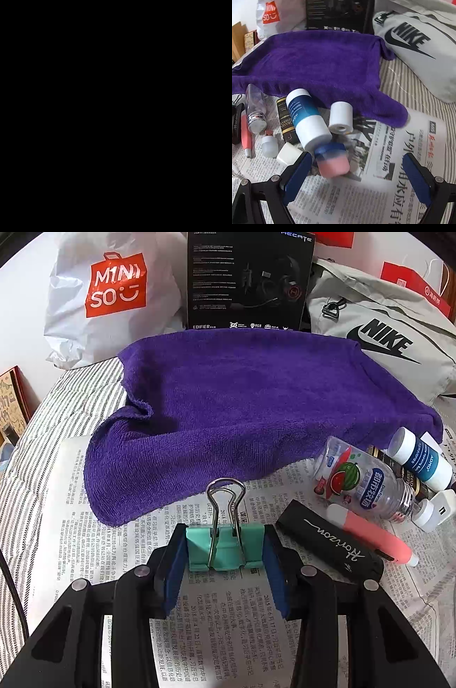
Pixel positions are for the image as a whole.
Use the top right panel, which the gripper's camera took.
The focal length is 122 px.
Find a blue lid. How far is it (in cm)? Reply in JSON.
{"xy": [331, 147], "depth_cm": 12.3}
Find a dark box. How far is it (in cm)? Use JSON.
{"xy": [285, 122], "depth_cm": 14.1}
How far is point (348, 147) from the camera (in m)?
0.14
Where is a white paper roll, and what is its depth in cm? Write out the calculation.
Position in the image: (340, 116)
Opposite edges: (340, 101), (340, 134)
Size in pixels = 134 - 101 = 33 px
Physical size ≈ 4.0 cm
Depth = focal length * physical size / size in pixels = 122 * 4.0 / 33 = 14.8 cm
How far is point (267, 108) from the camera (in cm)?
15.9
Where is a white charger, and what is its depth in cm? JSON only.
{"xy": [289, 154], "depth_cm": 10.7}
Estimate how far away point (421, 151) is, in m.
0.14
